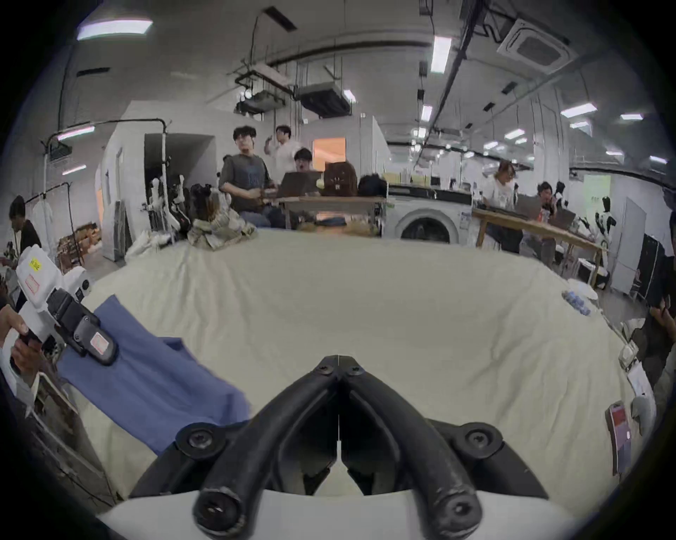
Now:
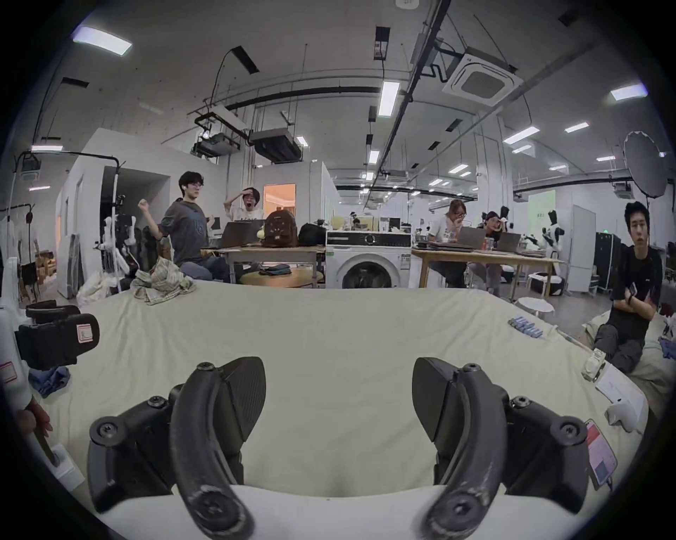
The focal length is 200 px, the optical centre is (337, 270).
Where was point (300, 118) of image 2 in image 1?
[346, 72]
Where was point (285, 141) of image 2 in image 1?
[333, 95]
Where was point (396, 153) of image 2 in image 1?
[450, 110]
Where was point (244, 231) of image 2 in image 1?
[302, 181]
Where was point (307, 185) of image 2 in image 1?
[357, 140]
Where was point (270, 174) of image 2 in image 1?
[319, 129]
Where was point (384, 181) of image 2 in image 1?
[437, 139]
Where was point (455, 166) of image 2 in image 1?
[511, 130]
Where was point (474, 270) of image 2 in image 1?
[528, 242]
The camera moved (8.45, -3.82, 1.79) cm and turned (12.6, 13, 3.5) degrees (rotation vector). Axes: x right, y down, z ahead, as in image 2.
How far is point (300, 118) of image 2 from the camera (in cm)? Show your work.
In image 1: (346, 72)
Lens distortion: too large to triangulate
Depth ≈ 541.5 cm
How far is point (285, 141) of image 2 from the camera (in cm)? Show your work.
In image 1: (333, 95)
Lens distortion: too large to triangulate
Depth ≈ 451.5 cm
